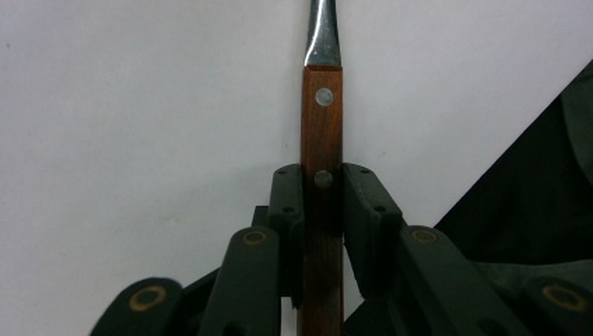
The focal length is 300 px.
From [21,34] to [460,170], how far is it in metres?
0.162

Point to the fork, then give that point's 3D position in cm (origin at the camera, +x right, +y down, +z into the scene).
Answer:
[322, 126], at (0.8, -1.2, 9.0)

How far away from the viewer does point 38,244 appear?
10.5 centimetres

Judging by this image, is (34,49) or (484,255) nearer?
(34,49)

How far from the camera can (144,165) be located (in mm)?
106

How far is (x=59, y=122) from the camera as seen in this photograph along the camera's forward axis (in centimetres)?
10.3

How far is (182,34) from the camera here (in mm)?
104

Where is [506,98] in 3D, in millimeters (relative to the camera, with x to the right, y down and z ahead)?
(81, -27, 117)

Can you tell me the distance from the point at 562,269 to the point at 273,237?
0.200 meters

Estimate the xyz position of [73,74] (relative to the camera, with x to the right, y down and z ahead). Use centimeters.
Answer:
(-7.6, -3.2, 10.2)

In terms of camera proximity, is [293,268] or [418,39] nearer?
[293,268]

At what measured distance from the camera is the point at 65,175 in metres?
0.104

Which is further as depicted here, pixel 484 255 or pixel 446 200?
pixel 484 255

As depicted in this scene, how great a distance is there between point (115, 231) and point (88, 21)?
2.84 inches

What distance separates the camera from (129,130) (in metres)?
0.105

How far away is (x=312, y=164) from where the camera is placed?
9.1 cm

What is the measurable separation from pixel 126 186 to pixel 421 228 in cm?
9.6

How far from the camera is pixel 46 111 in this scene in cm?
10.2
